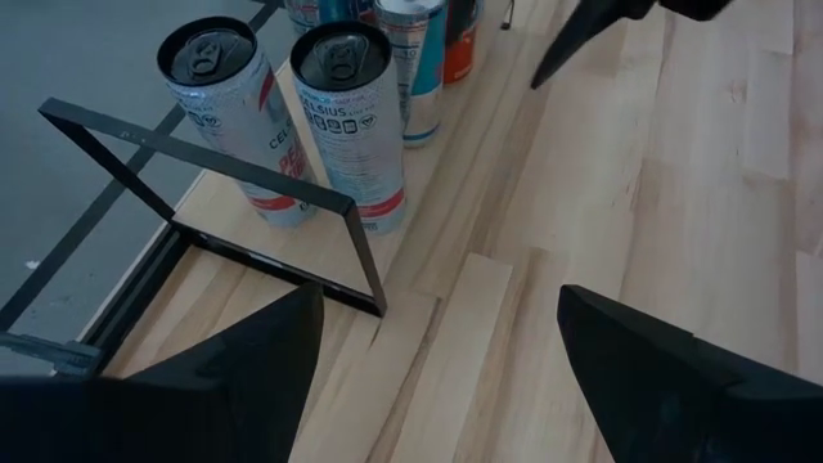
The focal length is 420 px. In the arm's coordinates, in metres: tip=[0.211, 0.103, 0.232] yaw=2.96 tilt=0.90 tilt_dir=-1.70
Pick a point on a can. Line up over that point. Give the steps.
Can: pixel (343, 70)
Going straight down, the gripper lands at: (450, 427)
Error right in the image ≈ -0.050 m
Error up in the image ≈ 0.148 m
Image right, in the arm's axes = (cos(yaw), sin(yaw)) = (cos(2.96), sin(2.96)) = (-0.984, 0.181)
Image up, in the arm's axes = (-sin(yaw), cos(yaw)) = (-0.181, -0.984)
Move = error right * image right + error up * image up = -0.050 * (-0.984, 0.181) + 0.148 * (-0.181, -0.984) = (0.022, -0.155) m
Goal = tip + move = (0.211, 0.103) + (0.022, -0.155) = (0.233, -0.052) m
Length of the move = sqrt(0.022^2 + (-0.155)^2) = 0.157 m
Lined up already (within 0.02 m)? 0.157 >= 0.02, so no
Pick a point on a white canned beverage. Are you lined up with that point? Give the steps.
White canned beverage: pixel (413, 37)
Going straight down, the gripper lands at: (450, 427)
Error right in the image ≈ -0.016 m
Error up in the image ≈ 0.220 m
Image right, in the arm's axes = (cos(yaw), sin(yaw)) = (cos(2.96), sin(2.96)) = (-0.984, 0.181)
Image up, in the arm's axes = (-sin(yaw), cos(yaw)) = (-0.181, -0.984)
Move = error right * image right + error up * image up = -0.016 * (-0.984, 0.181) + 0.220 * (-0.181, -0.984) = (-0.024, -0.219) m
Goal = tip + move = (0.211, 0.103) + (-0.024, -0.219) = (0.187, -0.116) m
Length of the move = sqrt((-0.024)^2 + (-0.219)^2) = 0.220 m
Lined up (within 0.02 m)? 0.220 >= 0.02, so no
